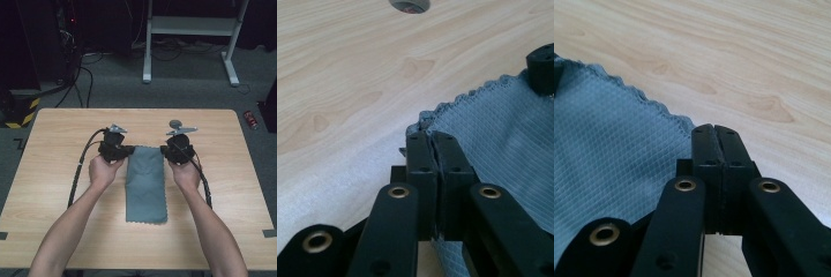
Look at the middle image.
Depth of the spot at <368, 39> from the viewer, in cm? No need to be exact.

25 centimetres.

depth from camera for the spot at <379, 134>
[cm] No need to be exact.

20 centimetres.

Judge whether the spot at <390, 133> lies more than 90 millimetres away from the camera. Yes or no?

Yes.

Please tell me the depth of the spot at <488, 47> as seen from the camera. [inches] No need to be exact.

11 inches.

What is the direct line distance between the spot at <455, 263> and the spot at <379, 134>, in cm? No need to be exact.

11 centimetres.

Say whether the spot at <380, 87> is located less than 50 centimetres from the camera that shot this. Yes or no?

Yes.

